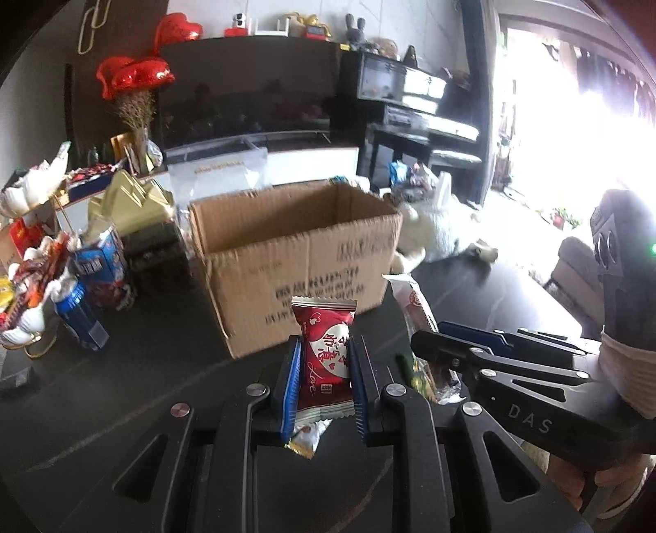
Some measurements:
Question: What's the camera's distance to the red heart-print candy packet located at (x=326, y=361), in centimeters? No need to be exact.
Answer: Looks like 11 cm.

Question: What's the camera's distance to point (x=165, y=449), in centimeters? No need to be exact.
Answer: Looks like 5 cm.

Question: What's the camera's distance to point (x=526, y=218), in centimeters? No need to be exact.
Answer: Looks like 218 cm.

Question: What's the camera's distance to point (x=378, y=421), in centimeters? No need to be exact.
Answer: Looks like 7 cm.

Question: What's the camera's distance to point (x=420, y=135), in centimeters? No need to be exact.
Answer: Looks like 151 cm.

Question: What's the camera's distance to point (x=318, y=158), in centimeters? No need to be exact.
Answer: Looks like 142 cm.

